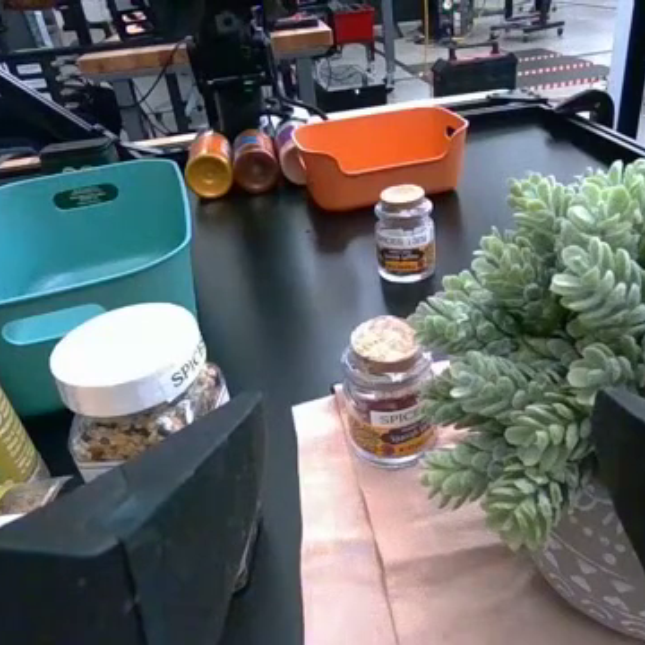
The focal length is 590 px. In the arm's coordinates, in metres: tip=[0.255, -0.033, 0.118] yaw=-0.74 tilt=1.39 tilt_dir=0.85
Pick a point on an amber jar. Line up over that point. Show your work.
Amber jar: at (380, 389)
Where the gripper would land: below the image
Offset right in the image ≈ -0.012 m
Offset up in the image ≈ 0.110 m
Image right, in the arm's axes = (cos(yaw), sin(yaw)) = (cos(-0.74), sin(-0.74)) = (0.738, -0.674)
Image up, in the arm's axes = (-sin(yaw), cos(yaw)) = (0.674, 0.738)
Move = offset right · image right + offset up · image up = -0.012 · (0.738, -0.674) + 0.110 · (0.674, 0.738) = (0.065, 0.089) m
Target = tip + move = (0.255, -0.033) + (0.065, 0.089) = (0.320, 0.056) m
Distance to move = √(0.065² + 0.089²) = 0.110 m
Already lined up (within 0.02 m)? 0.110 ≥ 0.02, so no
